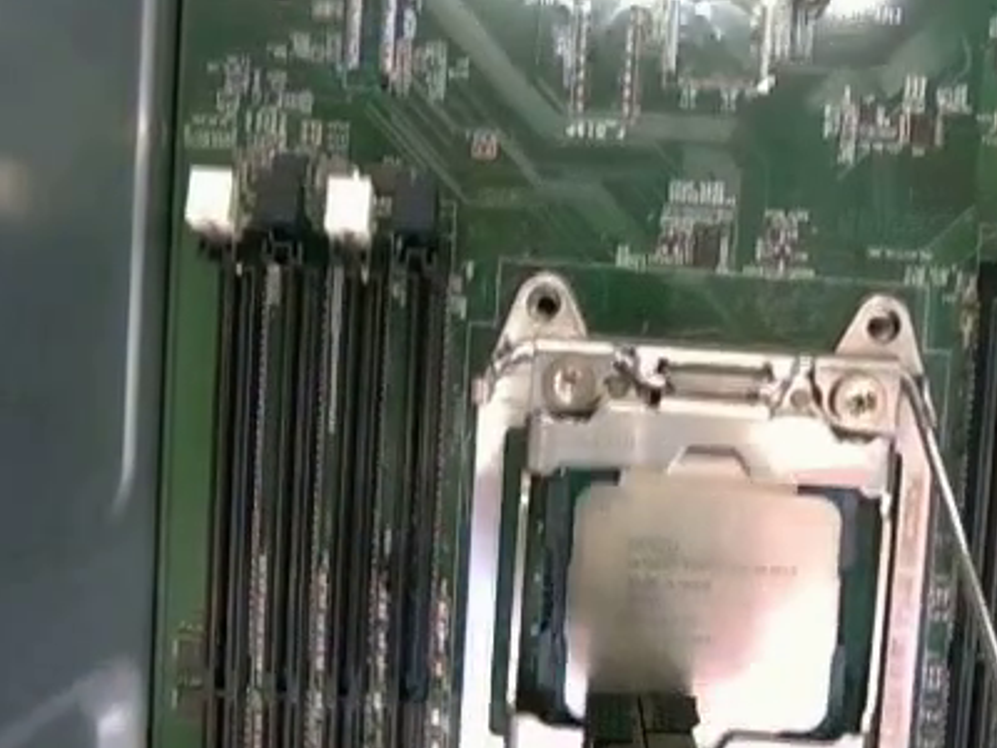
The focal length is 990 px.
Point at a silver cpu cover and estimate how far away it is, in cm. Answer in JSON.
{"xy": [716, 467], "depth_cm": 15.7}
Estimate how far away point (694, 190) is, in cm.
16.3
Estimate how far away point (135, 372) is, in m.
0.158
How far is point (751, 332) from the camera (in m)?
0.164
